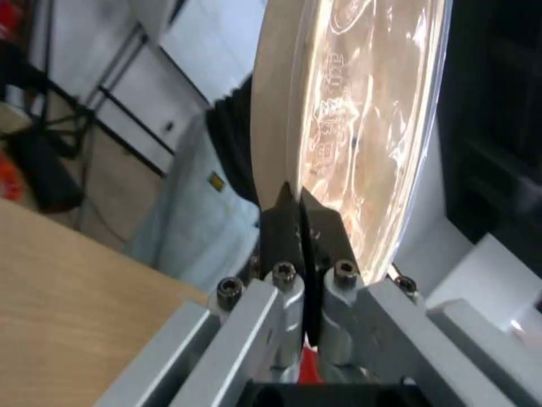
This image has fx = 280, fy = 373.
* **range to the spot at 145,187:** 97.1 inches
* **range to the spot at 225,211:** 34.3 inches
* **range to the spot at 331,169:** 7.8 inches
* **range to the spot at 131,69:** 89.0 inches
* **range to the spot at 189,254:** 34.4 inches
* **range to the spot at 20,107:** 59.3 inches
